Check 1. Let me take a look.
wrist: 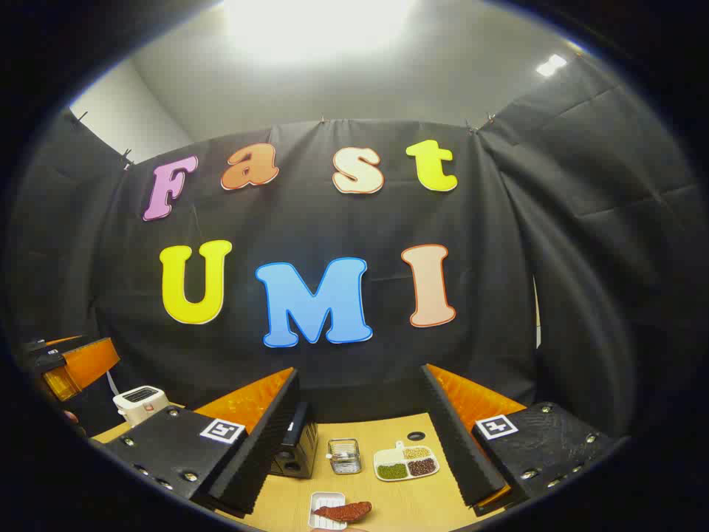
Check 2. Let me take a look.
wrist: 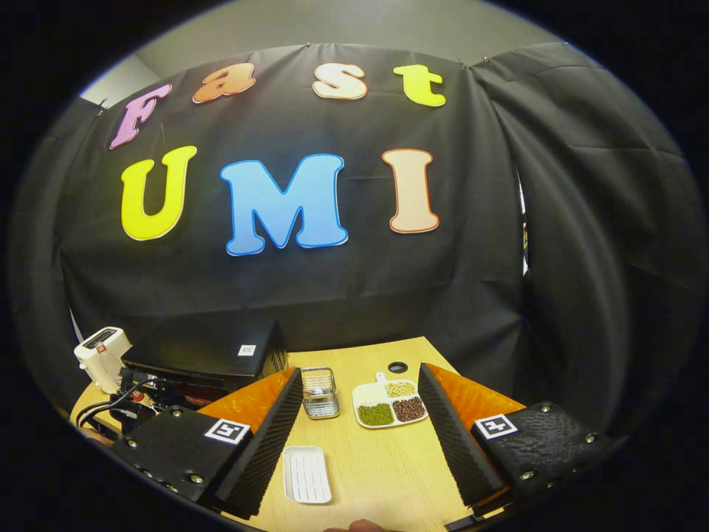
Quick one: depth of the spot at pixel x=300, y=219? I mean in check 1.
29.8 in
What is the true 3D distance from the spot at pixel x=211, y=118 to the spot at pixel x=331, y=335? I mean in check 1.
93.9 in
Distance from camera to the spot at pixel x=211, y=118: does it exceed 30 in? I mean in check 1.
yes
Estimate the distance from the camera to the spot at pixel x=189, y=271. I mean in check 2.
22.6 in
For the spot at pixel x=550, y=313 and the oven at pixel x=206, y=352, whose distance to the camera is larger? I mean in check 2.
the spot at pixel x=550, y=313
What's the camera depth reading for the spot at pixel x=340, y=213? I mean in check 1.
30.2 in
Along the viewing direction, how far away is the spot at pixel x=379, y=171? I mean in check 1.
31.8 in
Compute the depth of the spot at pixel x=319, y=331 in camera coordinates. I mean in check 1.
27.4 in
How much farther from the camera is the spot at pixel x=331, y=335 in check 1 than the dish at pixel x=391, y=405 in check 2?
11.4 in
